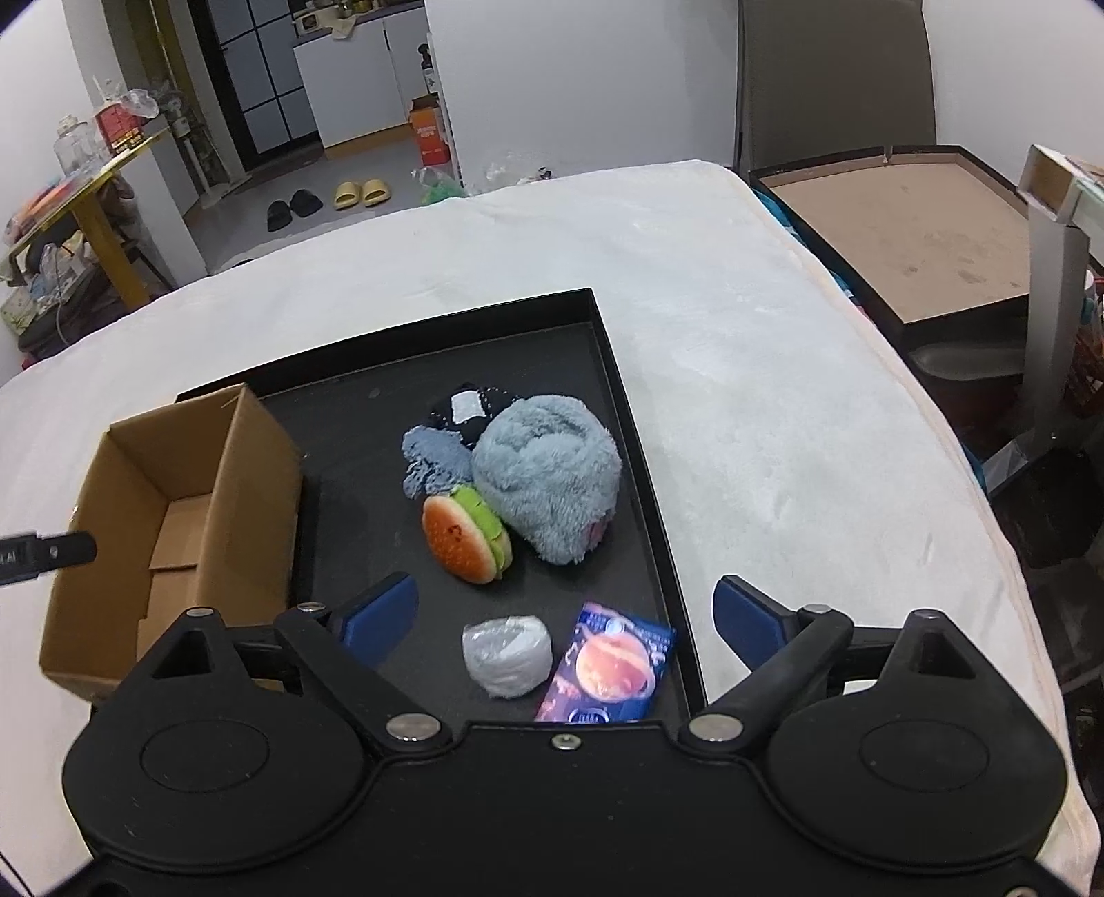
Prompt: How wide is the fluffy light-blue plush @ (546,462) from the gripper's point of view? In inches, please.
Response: ~3.3 in

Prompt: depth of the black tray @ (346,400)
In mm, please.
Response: ~394 mm

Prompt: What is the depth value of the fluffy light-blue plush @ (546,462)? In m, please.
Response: ~0.261 m

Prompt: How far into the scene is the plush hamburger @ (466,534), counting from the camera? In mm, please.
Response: ~262 mm

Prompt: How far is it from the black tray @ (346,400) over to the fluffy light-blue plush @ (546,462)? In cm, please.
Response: ~22.1 cm

